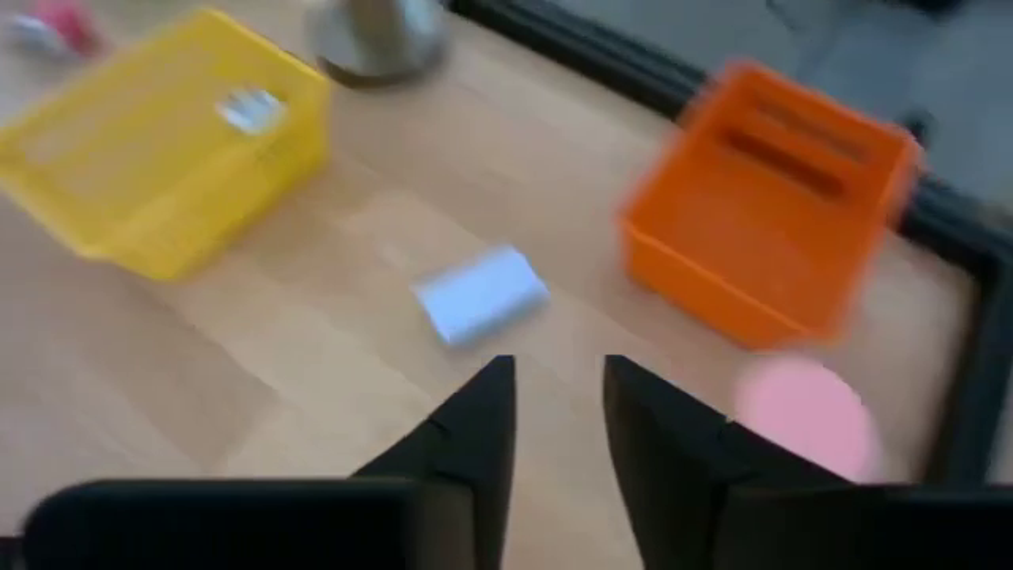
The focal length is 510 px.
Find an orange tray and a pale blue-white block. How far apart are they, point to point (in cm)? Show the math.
Orange tray: at (771, 225), depth ≈ 32.1 cm
Pale blue-white block: at (483, 295), depth ≈ 28.2 cm
Difference in the image plane ≈ 18.4 cm
Depth difference = 32.1 - 28.2 = 3.9 cm
Straight-line distance = √(difference in the image plane² + depth difference²) = √(18.4² + 3.9²) = 18.8 cm
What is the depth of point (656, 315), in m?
0.295
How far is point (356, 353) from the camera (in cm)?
28.2
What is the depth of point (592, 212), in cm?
32.9
